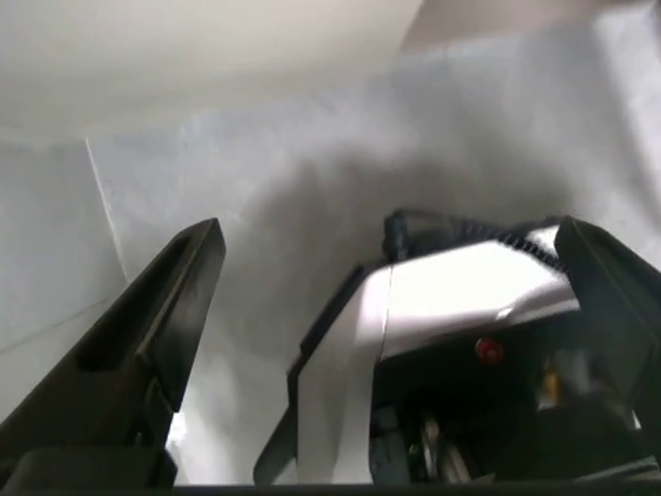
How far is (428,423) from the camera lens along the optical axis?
507 mm

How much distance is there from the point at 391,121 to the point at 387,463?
462mm

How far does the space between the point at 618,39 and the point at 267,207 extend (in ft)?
1.951

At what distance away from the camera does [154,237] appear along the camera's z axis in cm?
68.1

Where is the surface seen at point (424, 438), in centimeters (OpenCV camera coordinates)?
(10.7, 21.7, 50.0)

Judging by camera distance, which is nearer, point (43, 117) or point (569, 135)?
point (43, 117)

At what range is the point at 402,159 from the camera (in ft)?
2.211

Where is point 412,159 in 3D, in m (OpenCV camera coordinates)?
(0.124, -0.134, 0.675)

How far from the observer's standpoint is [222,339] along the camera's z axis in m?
0.724

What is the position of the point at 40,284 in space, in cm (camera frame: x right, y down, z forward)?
(-31.2, 4.0, 50.1)

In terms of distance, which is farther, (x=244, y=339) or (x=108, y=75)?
(x=244, y=339)

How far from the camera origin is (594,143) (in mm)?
686

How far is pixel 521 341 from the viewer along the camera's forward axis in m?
0.496

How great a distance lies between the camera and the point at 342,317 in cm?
47.2

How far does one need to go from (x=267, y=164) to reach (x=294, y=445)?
384 millimetres

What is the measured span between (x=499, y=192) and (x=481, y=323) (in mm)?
289

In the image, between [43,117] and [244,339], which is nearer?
[43,117]

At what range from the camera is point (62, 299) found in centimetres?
53.4

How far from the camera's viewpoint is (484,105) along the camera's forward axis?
0.664 meters

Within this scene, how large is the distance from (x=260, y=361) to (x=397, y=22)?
537mm

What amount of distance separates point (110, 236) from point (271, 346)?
0.959 ft
